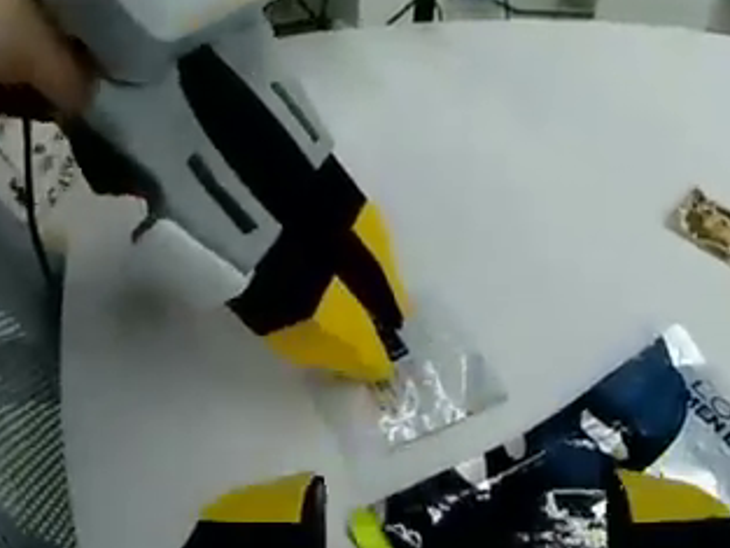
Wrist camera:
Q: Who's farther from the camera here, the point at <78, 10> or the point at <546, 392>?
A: The point at <546, 392>
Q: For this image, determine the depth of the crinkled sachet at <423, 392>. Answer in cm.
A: About 17.7cm
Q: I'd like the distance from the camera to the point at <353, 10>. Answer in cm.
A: About 186.3cm
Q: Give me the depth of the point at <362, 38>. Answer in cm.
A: About 47.2cm
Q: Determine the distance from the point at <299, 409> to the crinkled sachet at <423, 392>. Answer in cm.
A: About 4.6cm
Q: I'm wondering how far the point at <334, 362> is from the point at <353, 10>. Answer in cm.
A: About 203.8cm
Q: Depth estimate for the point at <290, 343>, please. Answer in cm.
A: About 15.6cm
